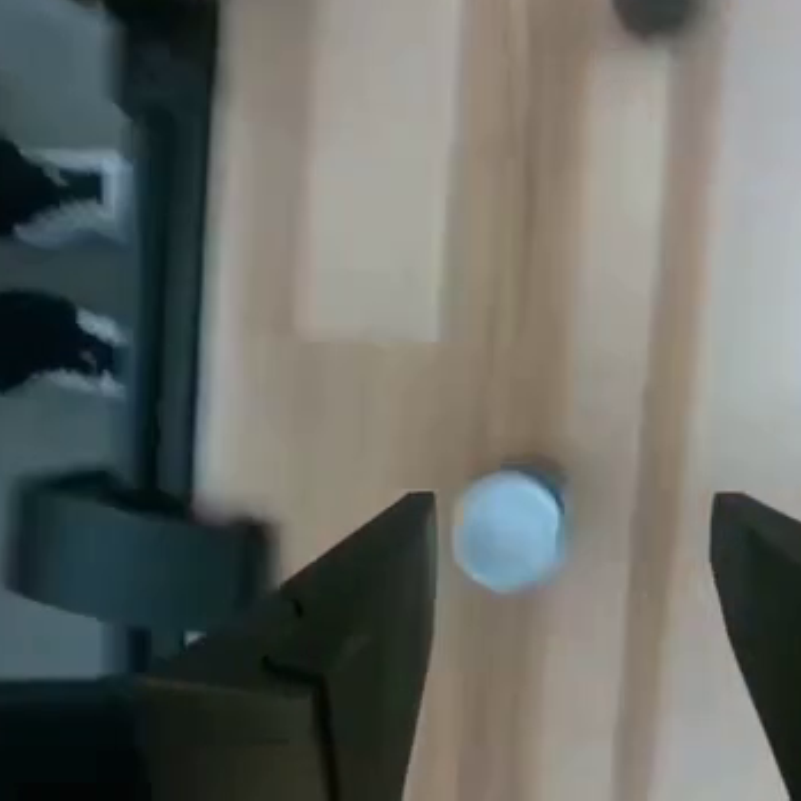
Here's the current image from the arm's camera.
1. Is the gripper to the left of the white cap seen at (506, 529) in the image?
No.
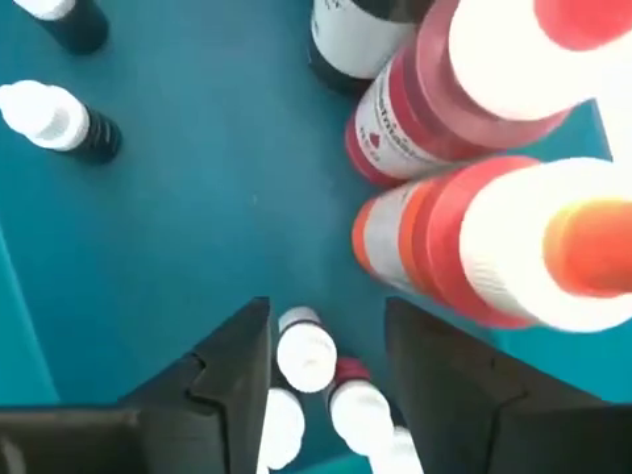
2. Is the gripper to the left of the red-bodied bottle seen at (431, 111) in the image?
Yes.
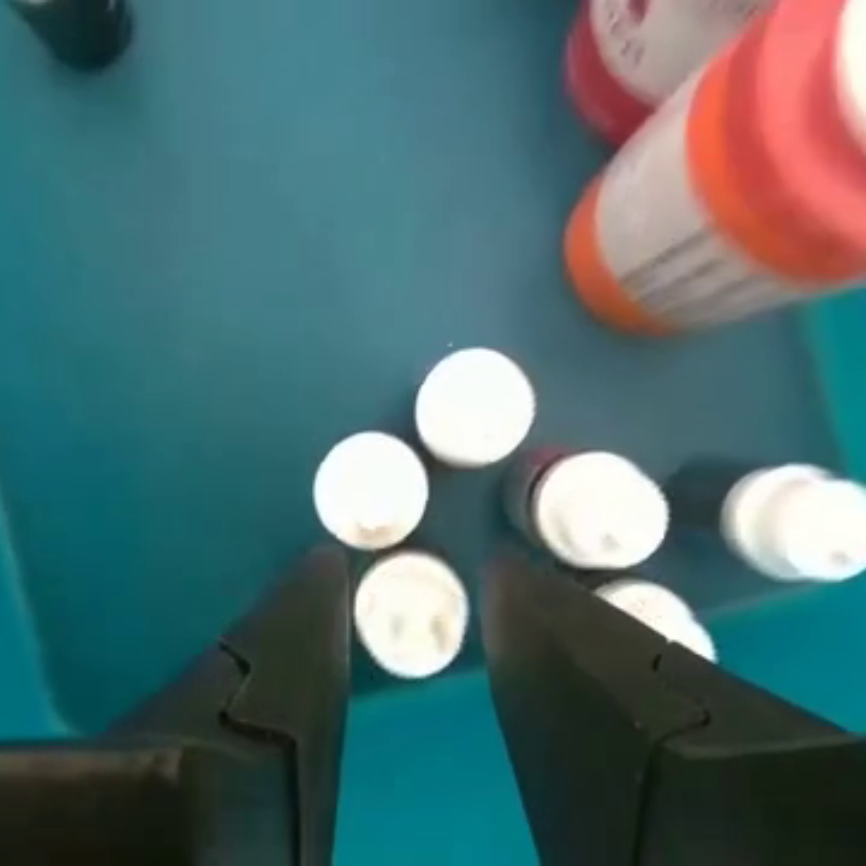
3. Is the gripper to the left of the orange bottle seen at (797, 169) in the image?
Yes.
